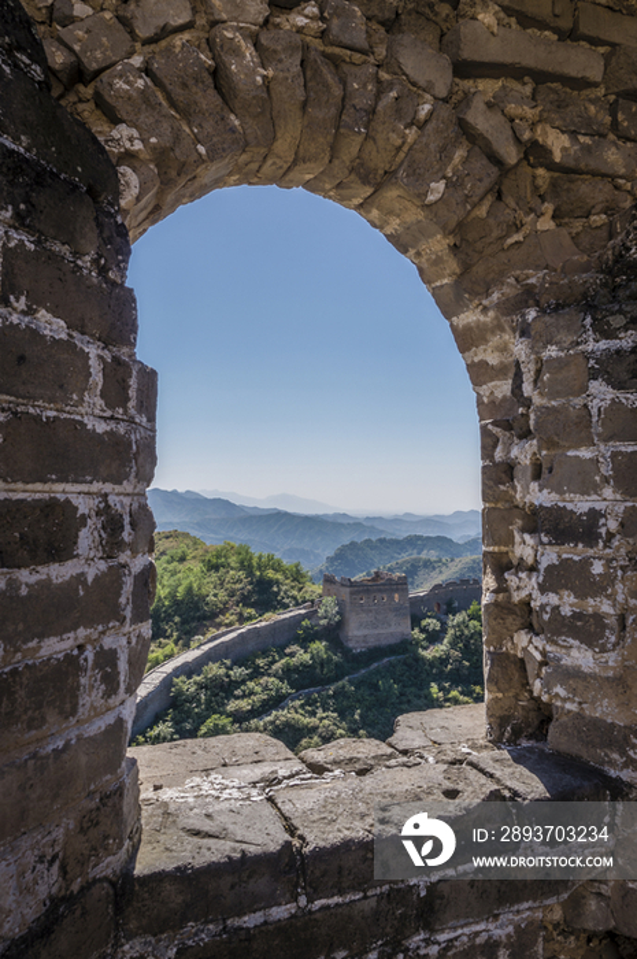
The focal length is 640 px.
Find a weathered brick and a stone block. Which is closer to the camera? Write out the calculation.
Weathered brick: pixel (519, 56), depth: about 144.5 cm
Stone block: pixel (354, 817), depth: about 128.9 cm
Compare the depths: 128.9 < 144.5
Answer: stone block
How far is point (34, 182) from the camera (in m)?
1.165
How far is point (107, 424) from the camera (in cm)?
120.9
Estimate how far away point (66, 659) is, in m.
1.169
